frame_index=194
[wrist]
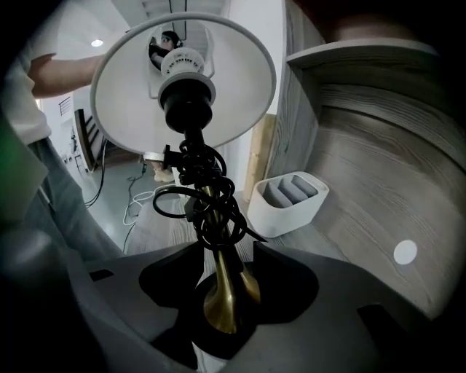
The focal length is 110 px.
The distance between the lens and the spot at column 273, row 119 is 18.9 cm.
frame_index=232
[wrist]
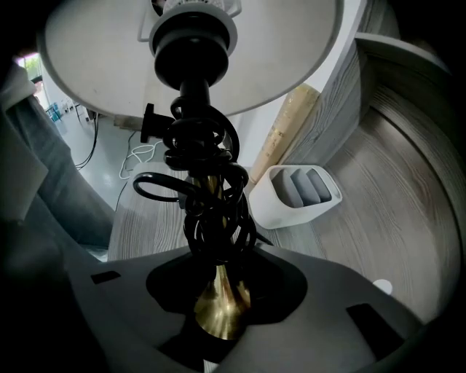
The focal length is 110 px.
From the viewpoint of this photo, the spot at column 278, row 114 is 16.9 cm away.
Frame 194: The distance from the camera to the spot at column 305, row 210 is 20.1 cm.
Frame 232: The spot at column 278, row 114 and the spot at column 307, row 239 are 27.7 cm apart.
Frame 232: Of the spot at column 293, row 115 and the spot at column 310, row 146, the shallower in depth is the spot at column 293, row 115.
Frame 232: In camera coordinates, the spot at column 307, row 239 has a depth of 21.6 cm.
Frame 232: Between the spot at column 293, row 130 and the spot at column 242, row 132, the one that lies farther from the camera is the spot at column 242, row 132.
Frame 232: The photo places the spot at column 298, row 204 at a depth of 16.5 cm.
